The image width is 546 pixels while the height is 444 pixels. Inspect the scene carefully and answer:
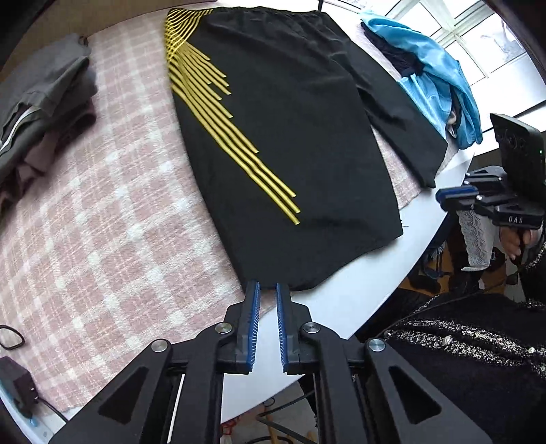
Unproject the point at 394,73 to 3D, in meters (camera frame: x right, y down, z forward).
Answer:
(0.325, -0.409, 0.355)

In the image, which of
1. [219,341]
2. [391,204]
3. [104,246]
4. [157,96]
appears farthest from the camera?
[391,204]

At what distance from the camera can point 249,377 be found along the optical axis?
0.16 metres

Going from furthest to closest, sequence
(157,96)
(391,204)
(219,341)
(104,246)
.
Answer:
(391,204)
(157,96)
(104,246)
(219,341)

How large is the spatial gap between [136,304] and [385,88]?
1.675ft

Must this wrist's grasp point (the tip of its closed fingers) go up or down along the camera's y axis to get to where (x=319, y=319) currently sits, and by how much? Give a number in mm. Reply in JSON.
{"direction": "down", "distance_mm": 51}

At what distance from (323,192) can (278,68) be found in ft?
0.61

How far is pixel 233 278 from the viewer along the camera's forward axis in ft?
0.55

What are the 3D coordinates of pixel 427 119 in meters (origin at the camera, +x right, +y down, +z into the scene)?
(0.358, -0.253, 0.326)

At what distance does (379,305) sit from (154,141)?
298mm

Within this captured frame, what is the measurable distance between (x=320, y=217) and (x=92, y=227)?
214 millimetres

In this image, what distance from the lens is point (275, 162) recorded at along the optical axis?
19.5cm

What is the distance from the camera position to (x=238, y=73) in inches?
7.86

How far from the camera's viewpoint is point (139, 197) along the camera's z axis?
0.15 meters

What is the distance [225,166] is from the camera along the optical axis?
0.584ft

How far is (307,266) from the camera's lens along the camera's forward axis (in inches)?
7.21

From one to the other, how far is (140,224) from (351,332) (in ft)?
0.76

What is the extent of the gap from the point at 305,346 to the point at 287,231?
121 mm

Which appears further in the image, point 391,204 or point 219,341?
point 391,204

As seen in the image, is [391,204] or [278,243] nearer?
[278,243]

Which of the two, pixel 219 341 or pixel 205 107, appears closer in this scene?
pixel 219 341

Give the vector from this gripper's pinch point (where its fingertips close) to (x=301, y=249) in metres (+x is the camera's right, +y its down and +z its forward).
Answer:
(0.028, -0.018, 0.054)

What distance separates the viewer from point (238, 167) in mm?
182

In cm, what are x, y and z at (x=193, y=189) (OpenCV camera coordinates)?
(-6.6, -3.6, 17.0)

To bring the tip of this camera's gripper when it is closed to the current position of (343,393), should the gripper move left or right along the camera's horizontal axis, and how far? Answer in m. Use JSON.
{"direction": "right", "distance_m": 0.021}

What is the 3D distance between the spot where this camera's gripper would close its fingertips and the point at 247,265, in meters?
0.04

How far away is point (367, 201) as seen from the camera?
22.2 centimetres
